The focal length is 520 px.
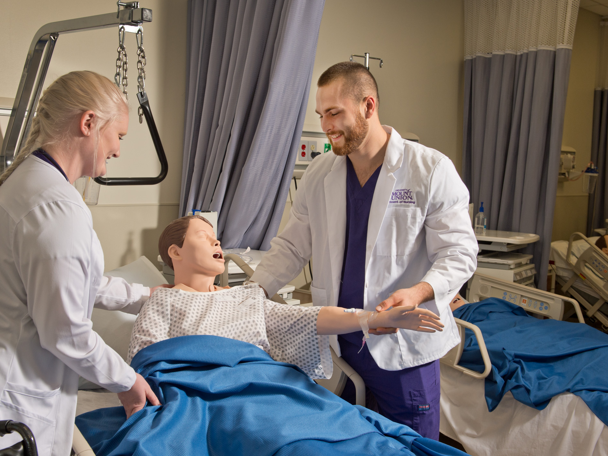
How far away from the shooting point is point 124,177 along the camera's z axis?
2.64m

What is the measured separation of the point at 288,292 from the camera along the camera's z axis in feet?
8.14

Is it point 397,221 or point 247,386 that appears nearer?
point 247,386

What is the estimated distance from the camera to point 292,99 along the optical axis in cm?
252

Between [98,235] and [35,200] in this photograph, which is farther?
[98,235]

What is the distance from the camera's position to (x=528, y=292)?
3.23 metres

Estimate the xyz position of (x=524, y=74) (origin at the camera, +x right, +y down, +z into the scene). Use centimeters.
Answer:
(172, -120, 417)

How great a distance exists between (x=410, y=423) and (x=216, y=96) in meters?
1.83

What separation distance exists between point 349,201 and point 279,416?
0.85 meters

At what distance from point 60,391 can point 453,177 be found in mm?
1373

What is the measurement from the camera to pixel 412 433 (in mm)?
1433

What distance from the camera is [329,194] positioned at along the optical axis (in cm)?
195

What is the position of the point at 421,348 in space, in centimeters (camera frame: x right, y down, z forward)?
(40, 41, 181)

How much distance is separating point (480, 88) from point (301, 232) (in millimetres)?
3104

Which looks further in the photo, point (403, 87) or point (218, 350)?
point (403, 87)

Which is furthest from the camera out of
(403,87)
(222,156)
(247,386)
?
(403,87)

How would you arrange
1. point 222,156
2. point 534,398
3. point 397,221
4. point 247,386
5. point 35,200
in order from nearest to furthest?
point 35,200, point 247,386, point 397,221, point 534,398, point 222,156

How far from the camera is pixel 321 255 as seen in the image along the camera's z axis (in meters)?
1.96

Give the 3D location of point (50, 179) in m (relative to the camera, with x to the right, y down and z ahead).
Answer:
(-0.54, -0.10, 1.10)

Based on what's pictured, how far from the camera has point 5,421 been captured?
3.24 ft

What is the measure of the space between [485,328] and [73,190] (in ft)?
7.93

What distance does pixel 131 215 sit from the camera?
275 cm

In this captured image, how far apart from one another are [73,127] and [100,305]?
0.71m
